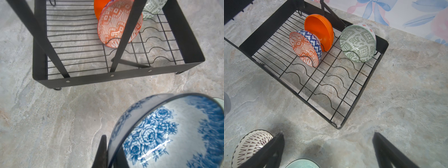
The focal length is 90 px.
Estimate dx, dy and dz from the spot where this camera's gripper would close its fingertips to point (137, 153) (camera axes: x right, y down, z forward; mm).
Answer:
(36, 30, 25)

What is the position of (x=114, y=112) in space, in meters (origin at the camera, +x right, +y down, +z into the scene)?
(0.007, 0.072, 0.248)

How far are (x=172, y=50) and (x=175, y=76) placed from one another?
9.2 cm

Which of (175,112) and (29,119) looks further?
(29,119)

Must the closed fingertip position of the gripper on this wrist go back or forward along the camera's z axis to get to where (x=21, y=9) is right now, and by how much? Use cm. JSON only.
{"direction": "back", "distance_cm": 2.5}

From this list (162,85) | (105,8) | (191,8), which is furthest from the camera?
(191,8)

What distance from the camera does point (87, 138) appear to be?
0.724ft

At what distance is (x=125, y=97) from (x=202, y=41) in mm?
393

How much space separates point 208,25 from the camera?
1.375 ft

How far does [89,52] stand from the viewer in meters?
0.284

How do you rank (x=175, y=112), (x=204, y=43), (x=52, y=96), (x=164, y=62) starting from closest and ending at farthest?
1. (x=175, y=112)
2. (x=52, y=96)
3. (x=164, y=62)
4. (x=204, y=43)

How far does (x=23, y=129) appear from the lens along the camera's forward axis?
20.4cm

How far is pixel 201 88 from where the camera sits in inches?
12.57

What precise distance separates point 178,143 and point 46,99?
27.2cm

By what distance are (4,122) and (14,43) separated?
0.635ft

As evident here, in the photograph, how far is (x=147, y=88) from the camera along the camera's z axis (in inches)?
11.23

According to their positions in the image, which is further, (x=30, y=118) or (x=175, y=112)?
(x=30, y=118)

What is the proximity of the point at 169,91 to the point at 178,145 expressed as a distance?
0.207m

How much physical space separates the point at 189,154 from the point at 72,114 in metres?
0.224

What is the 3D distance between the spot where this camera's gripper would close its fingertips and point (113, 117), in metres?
0.154

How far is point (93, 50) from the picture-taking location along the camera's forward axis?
0.942 feet

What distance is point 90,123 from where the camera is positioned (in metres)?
0.231

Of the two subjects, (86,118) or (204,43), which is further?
(204,43)

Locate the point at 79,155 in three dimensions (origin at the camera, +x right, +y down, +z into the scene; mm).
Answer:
(-75, 151, 208)

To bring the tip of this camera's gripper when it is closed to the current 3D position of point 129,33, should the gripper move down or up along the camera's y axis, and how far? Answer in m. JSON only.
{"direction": "up", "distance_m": 0.110}

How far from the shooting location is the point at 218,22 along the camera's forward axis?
0.436 m

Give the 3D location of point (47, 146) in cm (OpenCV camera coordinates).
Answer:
(-14.5, 13.1, 20.2)
